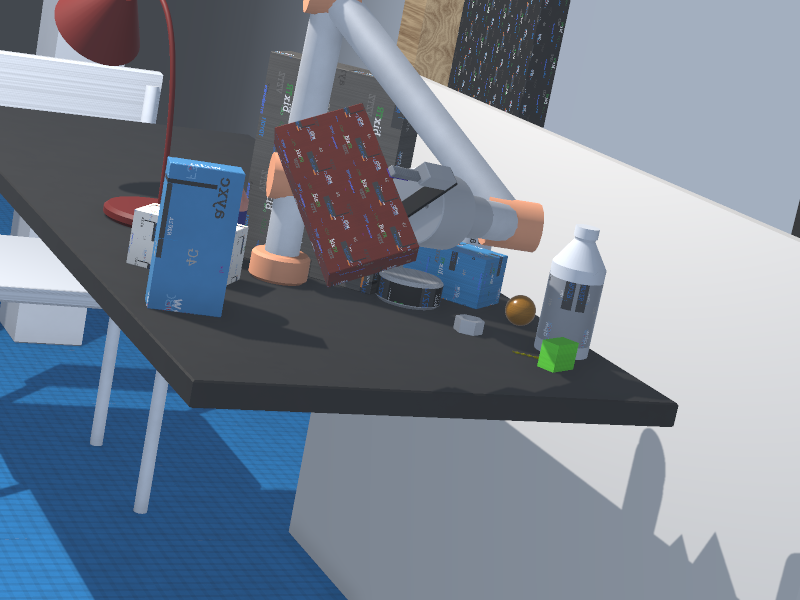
Report the depth value at the ball at (520, 310). Reply in plain English.
221 cm.
Depth ordering question: the spot at (275, 251) in front of the spot at (297, 142) relative to the camera? Write 1 for yes and 0 for no.
0
Does the box at (464, 273) fall at a range of less than 140 cm from the camera? Write 1 for yes and 0 for no.
0
What's the distance from my viewpoint to the spot at (411, 408)? Reply in plain English.
The depth is 187 cm.
